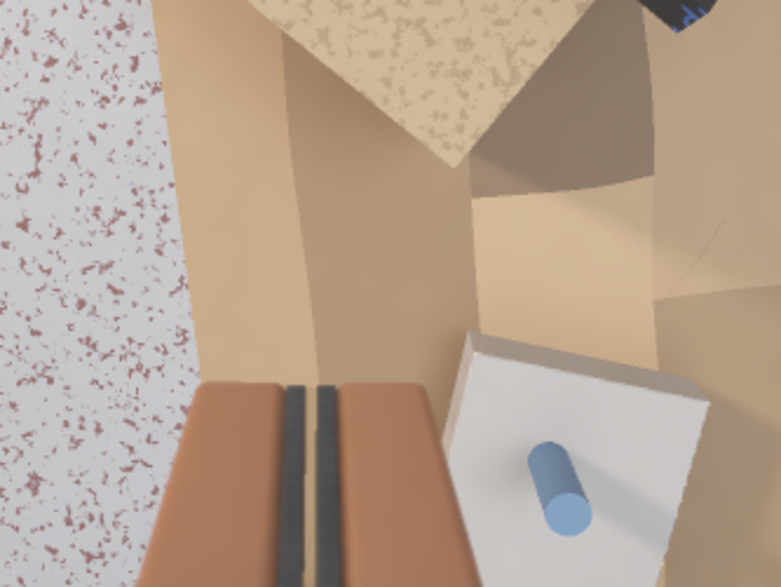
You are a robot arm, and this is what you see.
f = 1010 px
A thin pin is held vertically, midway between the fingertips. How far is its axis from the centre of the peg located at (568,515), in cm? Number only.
9.1
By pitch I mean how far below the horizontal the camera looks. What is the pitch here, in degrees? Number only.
76
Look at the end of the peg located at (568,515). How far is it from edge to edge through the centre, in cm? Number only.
1.1
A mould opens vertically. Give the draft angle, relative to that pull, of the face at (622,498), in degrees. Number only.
90
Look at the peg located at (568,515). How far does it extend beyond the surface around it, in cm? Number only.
3.1
